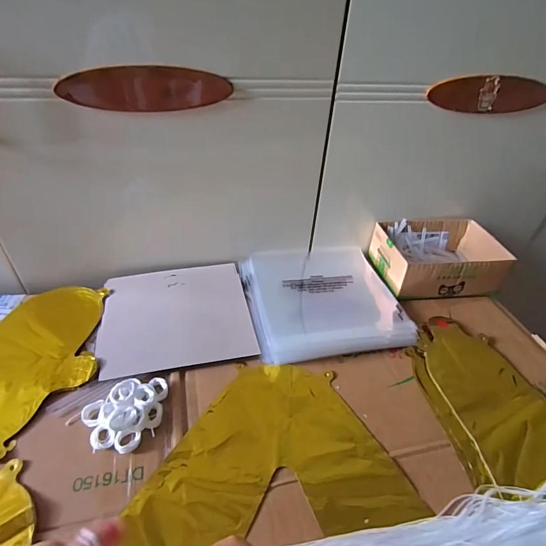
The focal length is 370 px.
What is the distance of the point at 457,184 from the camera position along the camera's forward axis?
2.191 feet

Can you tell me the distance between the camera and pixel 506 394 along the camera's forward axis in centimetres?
44.4

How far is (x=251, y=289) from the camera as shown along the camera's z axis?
1.830 feet

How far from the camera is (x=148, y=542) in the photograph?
0.316 meters

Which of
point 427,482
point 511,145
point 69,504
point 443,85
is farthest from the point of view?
point 511,145

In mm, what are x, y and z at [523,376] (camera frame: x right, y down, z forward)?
(327, 135, 478)

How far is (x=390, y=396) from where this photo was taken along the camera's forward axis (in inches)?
17.50

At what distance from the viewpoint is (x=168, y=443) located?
1.258 ft

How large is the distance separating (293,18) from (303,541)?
2.611 ft

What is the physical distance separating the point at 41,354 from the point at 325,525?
376 mm

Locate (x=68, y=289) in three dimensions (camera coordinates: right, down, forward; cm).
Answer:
(-31.5, 2.6, 56.4)

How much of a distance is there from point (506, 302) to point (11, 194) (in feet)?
4.509

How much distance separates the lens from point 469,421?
0.418 meters

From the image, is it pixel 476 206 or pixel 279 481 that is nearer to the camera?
pixel 279 481

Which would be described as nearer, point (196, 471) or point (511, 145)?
point (196, 471)

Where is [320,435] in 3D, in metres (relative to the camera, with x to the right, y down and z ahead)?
(0.052, 0.177, 0.397)

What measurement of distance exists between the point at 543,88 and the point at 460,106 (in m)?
0.128

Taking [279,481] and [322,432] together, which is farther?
[322,432]

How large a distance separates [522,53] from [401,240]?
1.179ft

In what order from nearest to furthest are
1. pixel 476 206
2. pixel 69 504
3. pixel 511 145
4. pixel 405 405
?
pixel 69 504 < pixel 405 405 < pixel 511 145 < pixel 476 206

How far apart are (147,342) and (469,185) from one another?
0.606 metres

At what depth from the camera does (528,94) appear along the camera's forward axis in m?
0.544

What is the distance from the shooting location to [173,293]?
0.550m
